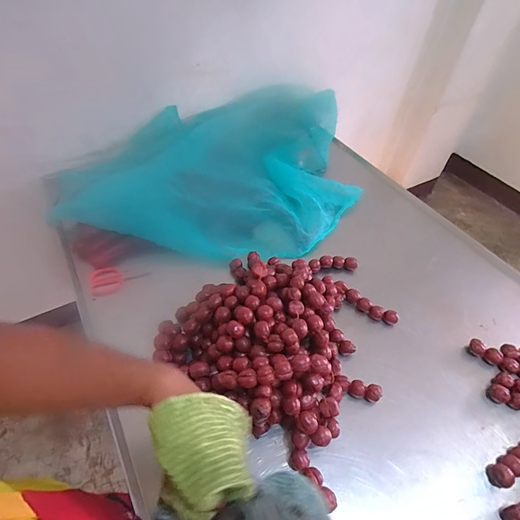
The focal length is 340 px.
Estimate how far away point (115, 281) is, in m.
0.861
